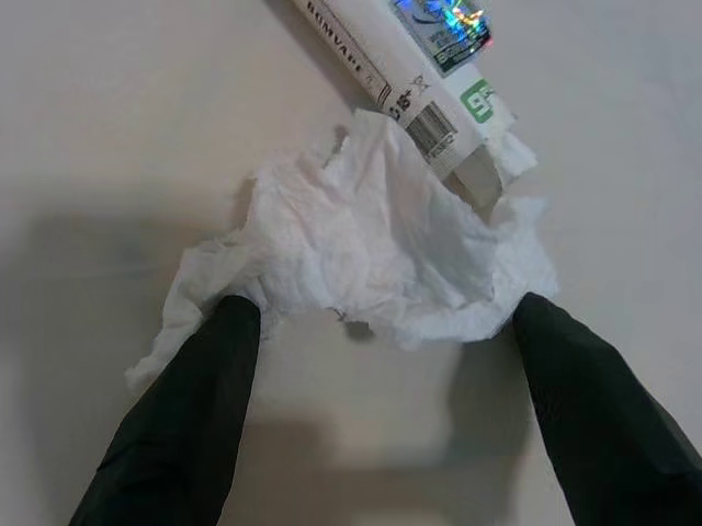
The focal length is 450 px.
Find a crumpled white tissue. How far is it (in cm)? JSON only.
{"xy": [363, 251], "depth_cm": 9.6}
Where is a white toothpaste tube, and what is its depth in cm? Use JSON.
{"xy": [372, 66], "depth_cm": 9.8}
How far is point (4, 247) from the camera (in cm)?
8.5
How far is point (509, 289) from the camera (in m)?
0.096
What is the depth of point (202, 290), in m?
0.086
